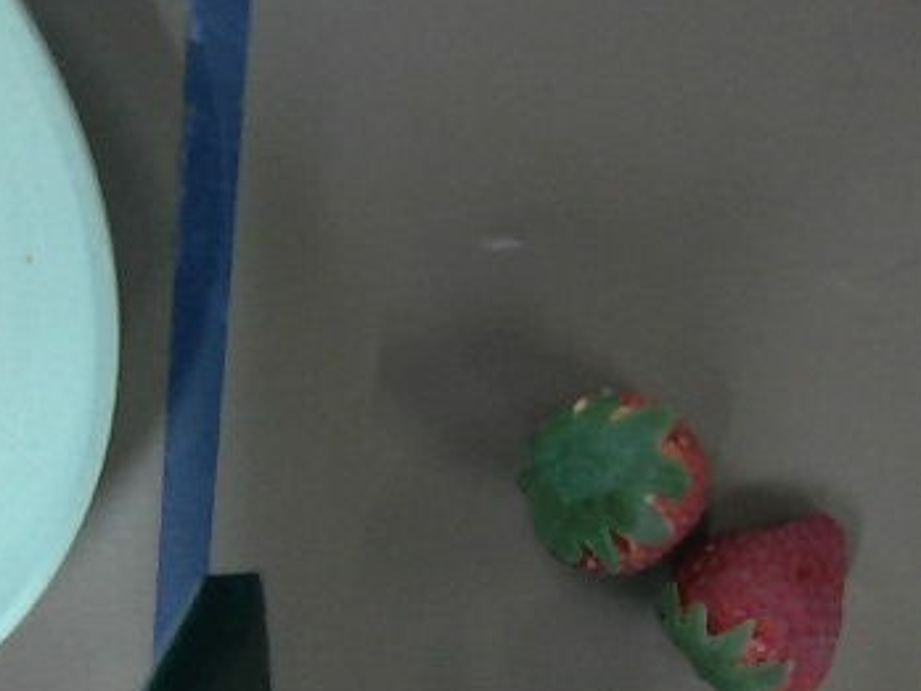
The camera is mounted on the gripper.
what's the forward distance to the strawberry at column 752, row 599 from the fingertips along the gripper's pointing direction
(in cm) around 4.4 centimetres
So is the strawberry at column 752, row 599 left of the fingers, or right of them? right
